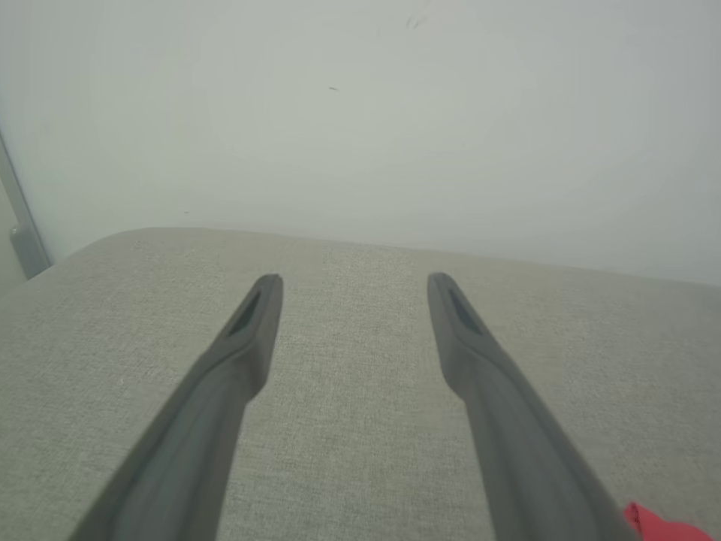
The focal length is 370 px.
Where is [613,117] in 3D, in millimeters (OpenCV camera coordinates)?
(370, -224, 514)

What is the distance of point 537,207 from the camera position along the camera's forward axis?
0.60m

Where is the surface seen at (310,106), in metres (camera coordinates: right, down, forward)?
(-0.078, -0.256, 0.565)

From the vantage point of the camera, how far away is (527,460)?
5.8 cm

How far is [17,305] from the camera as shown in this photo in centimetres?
34.0

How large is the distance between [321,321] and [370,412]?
0.10m

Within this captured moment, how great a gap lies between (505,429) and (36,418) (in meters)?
0.29

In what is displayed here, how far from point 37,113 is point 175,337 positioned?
0.64m

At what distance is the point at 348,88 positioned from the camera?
543 mm

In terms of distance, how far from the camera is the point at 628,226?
1.957 ft

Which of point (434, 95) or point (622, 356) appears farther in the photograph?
point (434, 95)

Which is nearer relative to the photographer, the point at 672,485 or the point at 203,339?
the point at 672,485

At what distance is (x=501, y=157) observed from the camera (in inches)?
22.25

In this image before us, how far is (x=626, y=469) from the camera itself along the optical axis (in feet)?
0.71

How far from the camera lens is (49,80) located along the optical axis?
0.60 meters

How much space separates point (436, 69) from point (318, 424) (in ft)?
1.62

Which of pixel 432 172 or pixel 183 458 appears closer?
pixel 183 458

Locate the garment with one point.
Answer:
(664, 530)
